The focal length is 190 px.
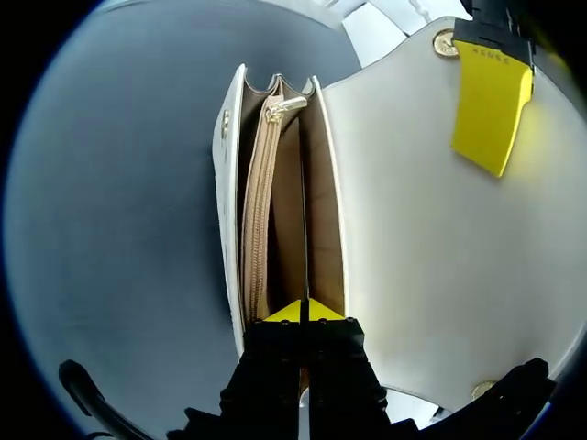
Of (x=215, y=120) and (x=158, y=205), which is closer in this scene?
(x=158, y=205)

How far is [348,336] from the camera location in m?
0.07

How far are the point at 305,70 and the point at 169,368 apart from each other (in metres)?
0.46

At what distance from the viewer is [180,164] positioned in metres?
0.15

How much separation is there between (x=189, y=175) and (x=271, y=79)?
180 mm

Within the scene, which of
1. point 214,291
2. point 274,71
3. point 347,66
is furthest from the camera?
point 347,66

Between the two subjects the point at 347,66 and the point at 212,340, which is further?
the point at 347,66

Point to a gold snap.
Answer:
[447,44]

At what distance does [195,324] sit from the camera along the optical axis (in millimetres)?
149

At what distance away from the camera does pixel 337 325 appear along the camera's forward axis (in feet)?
0.25

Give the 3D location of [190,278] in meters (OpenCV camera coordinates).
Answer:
(-0.106, 0.047, 0.153)

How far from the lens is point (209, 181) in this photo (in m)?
0.17

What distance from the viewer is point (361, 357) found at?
0.06 meters

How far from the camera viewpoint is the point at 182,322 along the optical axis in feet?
0.47

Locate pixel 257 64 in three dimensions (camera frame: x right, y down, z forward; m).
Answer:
(-0.069, -0.236, 0.200)

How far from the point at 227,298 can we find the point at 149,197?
0.404 feet

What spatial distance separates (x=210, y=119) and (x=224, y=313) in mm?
203

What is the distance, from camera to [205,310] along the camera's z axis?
157 millimetres
